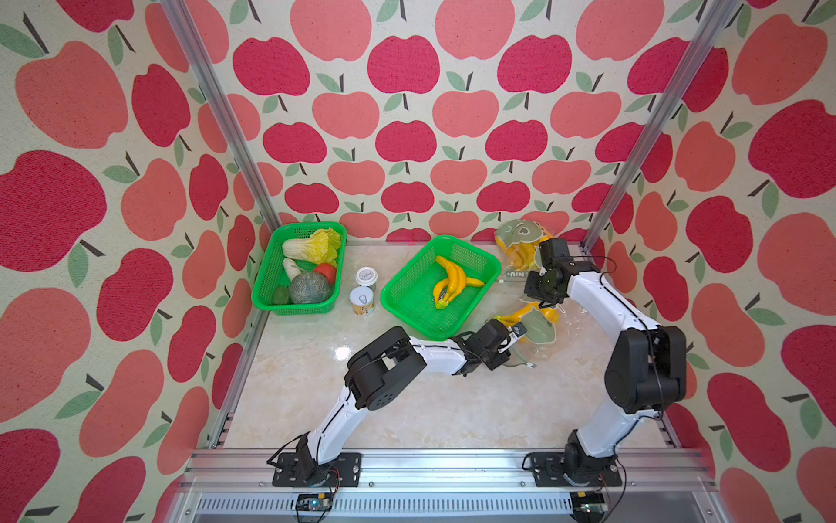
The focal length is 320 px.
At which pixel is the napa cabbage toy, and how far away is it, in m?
(322, 246), 1.086 m
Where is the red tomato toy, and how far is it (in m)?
(325, 269), 1.066 m
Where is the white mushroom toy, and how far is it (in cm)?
(291, 269), 110.0 cm
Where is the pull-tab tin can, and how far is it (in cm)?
(362, 298), 100.8 cm
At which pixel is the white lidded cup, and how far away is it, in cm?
(366, 276), 104.8 cm
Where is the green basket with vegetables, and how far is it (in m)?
(301, 268), 1.109 m
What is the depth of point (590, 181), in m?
1.072
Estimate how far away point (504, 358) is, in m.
0.846
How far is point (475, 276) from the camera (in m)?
1.101
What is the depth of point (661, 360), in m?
0.517
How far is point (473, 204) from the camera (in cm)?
115.0
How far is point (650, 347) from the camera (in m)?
0.517
